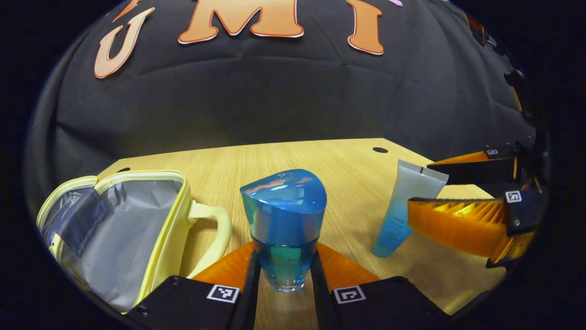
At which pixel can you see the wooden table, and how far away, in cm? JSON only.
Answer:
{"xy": [320, 163], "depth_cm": 45.7}

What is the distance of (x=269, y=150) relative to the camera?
54.8cm

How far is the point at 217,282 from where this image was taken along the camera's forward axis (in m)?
0.072

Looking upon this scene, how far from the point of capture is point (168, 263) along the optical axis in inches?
4.72

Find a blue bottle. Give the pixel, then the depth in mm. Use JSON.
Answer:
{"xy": [284, 224], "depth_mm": 85}

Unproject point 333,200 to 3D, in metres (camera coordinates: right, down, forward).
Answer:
(0.073, 0.073, 0.308)

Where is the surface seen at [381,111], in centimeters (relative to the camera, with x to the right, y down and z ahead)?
(36.0, -24.5, 61.6)

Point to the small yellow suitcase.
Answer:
(122, 235)

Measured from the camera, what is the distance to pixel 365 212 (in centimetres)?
27.4

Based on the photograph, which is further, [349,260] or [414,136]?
[414,136]

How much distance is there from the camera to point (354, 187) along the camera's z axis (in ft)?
1.142

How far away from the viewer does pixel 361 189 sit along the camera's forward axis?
0.340 metres

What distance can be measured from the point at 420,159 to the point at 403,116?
262 millimetres

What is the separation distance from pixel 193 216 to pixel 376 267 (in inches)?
10.17

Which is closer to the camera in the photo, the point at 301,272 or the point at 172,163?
the point at 301,272

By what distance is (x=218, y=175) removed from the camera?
0.397 m

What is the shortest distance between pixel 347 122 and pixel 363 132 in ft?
0.306

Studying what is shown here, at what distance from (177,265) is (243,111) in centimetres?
51.1

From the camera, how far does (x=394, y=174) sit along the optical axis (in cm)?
40.1

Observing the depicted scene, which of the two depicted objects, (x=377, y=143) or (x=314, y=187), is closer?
(x=314, y=187)
